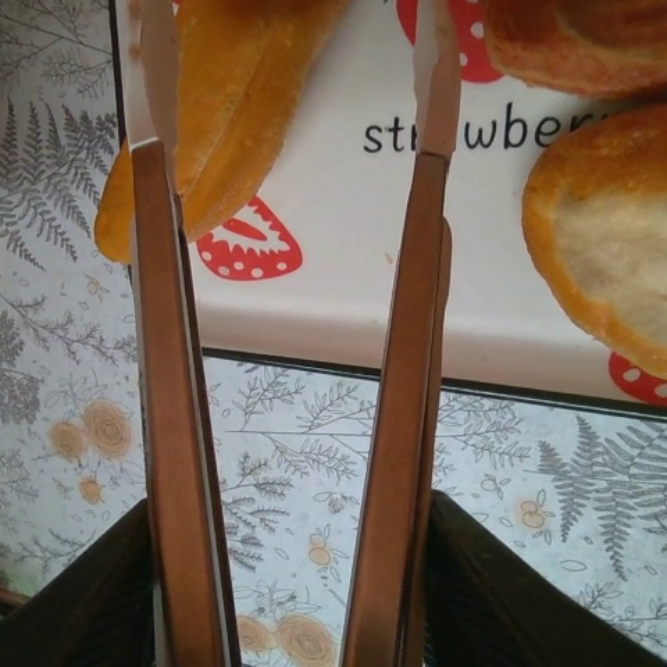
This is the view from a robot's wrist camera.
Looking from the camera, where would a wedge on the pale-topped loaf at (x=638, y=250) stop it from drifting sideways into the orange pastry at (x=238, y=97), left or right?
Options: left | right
left
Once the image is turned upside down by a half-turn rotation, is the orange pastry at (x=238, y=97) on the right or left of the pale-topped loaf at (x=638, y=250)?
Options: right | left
right
